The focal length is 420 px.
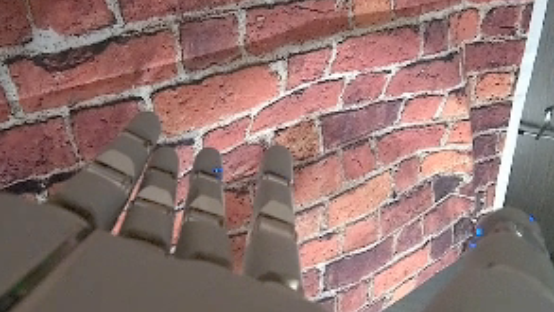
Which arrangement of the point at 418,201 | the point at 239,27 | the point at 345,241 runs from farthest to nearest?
1. the point at 418,201
2. the point at 345,241
3. the point at 239,27

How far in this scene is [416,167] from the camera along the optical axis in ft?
3.010

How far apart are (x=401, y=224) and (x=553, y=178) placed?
1478 mm

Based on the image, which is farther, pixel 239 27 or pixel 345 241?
pixel 345 241

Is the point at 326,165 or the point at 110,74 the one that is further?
the point at 326,165

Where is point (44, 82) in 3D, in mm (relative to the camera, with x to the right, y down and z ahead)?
(-267, -78, 464)

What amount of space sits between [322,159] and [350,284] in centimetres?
27.5

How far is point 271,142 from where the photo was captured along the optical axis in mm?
691

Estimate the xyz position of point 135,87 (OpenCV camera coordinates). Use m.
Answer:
(-0.176, -0.077, 0.507)

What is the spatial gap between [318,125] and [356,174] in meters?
0.133

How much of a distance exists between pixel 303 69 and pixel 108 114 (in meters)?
0.285

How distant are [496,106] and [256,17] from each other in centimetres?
72.6

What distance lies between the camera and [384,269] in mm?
928

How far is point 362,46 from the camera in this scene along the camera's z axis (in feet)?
2.258

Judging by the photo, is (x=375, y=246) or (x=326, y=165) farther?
(x=375, y=246)

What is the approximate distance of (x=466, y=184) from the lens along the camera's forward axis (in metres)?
1.062

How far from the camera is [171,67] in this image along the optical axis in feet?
1.721

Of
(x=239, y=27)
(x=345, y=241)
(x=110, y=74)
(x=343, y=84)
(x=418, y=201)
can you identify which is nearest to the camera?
(x=110, y=74)

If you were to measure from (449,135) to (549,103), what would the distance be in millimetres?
1289

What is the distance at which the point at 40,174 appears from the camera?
0.481 meters

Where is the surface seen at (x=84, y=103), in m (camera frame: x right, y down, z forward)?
(-0.231, -0.058, 0.486)

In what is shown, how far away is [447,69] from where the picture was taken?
85.5 centimetres

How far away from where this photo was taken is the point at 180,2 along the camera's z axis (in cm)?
51.9
